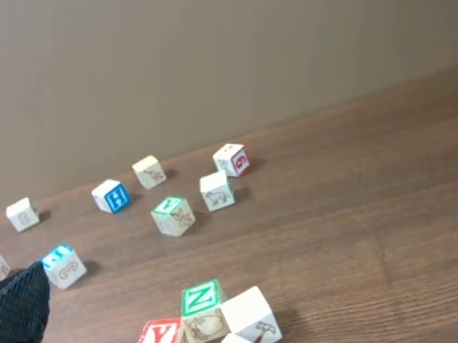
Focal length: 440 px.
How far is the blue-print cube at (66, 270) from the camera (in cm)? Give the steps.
Physical span ≈ 3.9 cm
Edges: (52, 252), (75, 282)
Apparent span = √((75 − 52)² + (282 − 252)²) = 38 px
Distance = focal length × physical span ÷ apparent span = 440 × 3.9 ÷ 38 = 45.2 cm
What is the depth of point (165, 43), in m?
0.57
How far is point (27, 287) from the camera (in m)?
0.09
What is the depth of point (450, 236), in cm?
34.6
